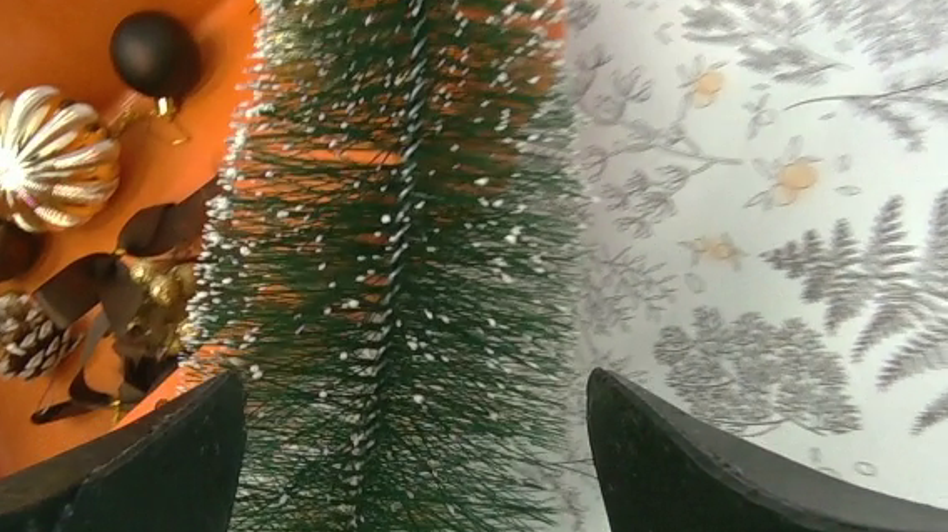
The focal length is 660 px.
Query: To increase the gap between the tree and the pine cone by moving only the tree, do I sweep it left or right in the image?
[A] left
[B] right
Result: B
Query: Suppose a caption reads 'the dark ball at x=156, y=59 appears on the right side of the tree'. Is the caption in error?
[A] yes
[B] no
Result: A
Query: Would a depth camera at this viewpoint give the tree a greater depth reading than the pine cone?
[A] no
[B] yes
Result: A
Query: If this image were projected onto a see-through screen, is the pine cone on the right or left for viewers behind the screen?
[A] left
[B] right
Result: B
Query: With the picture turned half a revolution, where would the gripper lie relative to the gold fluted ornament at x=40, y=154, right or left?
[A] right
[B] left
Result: B
